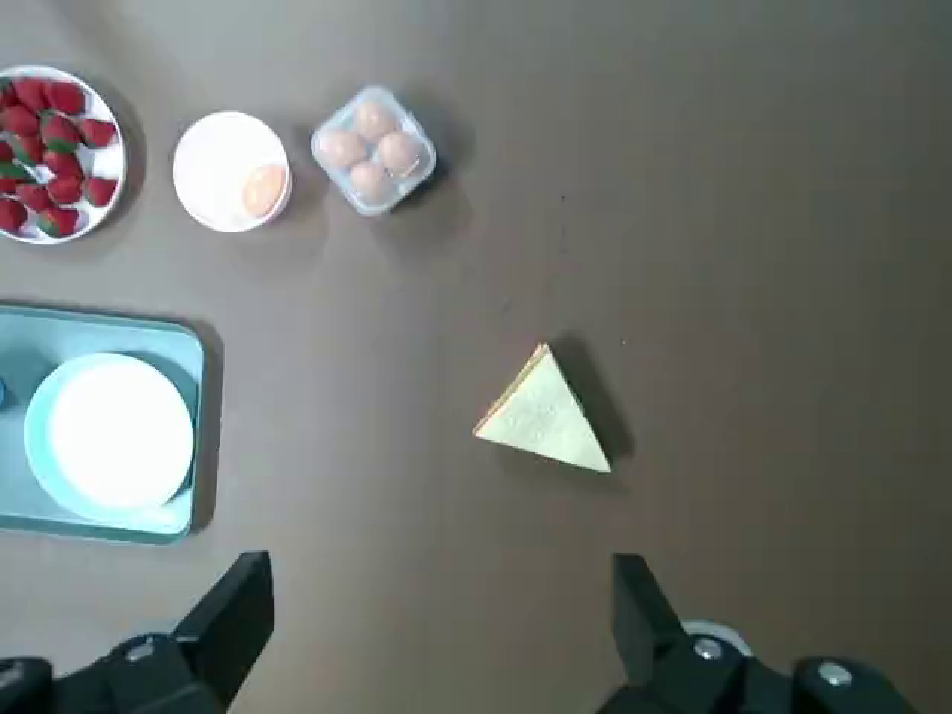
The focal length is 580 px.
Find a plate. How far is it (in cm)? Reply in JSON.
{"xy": [107, 430], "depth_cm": 61.5}
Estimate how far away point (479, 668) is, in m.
0.66
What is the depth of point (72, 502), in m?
0.62
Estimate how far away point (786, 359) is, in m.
0.62
